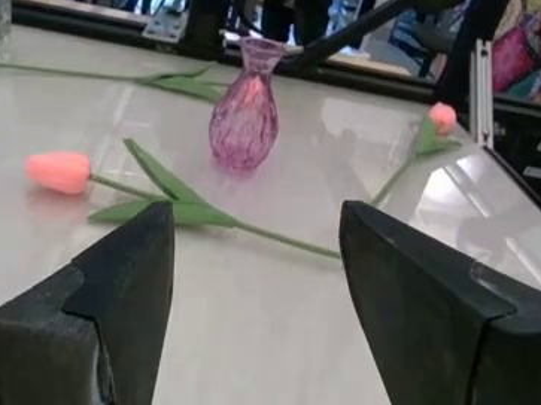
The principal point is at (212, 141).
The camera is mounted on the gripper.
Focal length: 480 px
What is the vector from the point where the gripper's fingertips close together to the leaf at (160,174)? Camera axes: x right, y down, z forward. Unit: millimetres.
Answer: (-49, 5, 245)
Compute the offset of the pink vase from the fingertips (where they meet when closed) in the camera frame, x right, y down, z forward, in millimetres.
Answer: (15, -31, 294)
